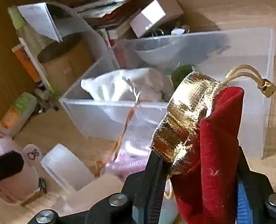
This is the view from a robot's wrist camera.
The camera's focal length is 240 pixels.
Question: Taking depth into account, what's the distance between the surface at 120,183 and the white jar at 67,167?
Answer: 0.069 meters

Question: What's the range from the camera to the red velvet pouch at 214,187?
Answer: I'd estimate 0.085 meters.

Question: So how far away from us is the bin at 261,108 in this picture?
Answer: I'd say 0.177 meters.

